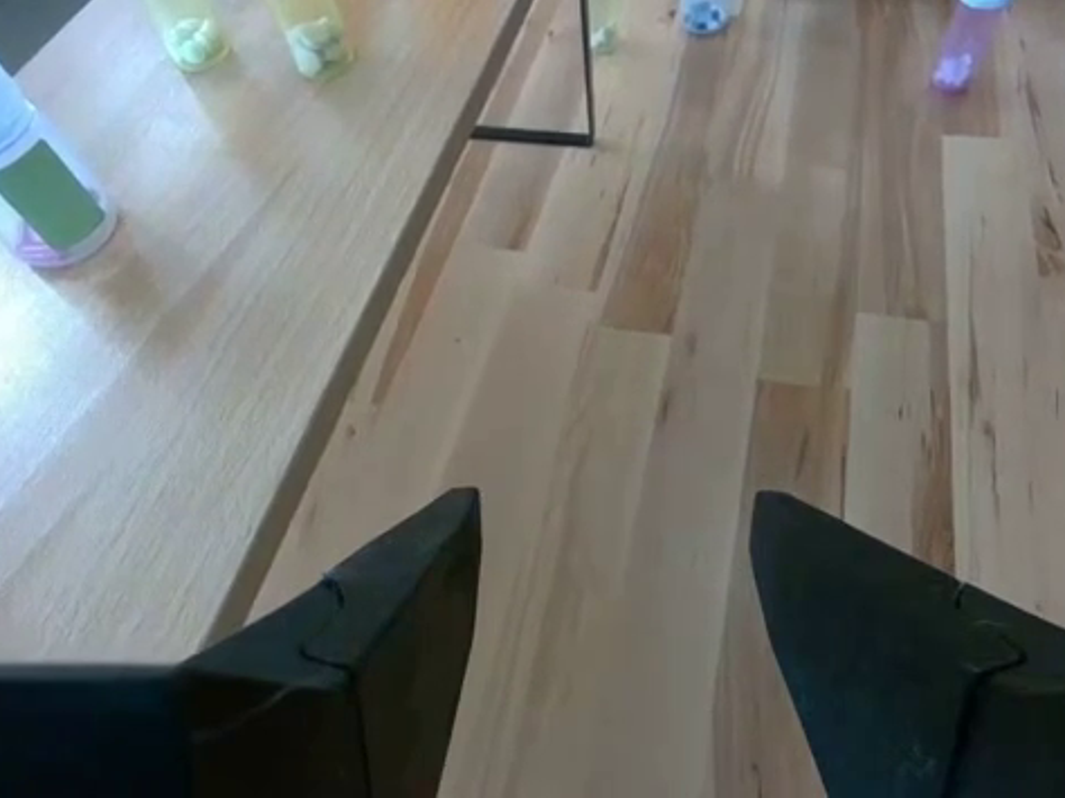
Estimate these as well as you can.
### Which direction, right or left, gets the green label over to the yellowish bottle at (302, 32)?
A. right
B. left
A.

### Which horizontal direction does the yellowish bottle at (302, 32) take toward the pink bottle at (951, 66) in this image, right or left?
A. right
B. left
A.

### Take the yellowish bottle at (302, 32) as the reference point: in the frame, is the green label up or down from it?
A. down
B. up
A.

### Imagine the robot picked up the pink bottle at (951, 66) and placed it at the green label. Would it have moved the object closer to the camera or farther from the camera?
A. closer
B. farther
A.

### To reach where the pink bottle at (951, 66) sits, must the yellowish bottle at (302, 32) move closer to the camera or farther from the camera?
A. farther
B. closer
A.

### Is the green label less than 2 inches wide from edge to edge?
A. Yes
B. No
A.

